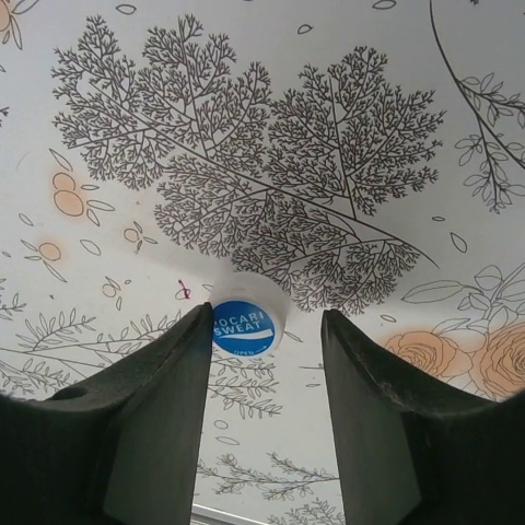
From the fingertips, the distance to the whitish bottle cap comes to 0.009 meters.
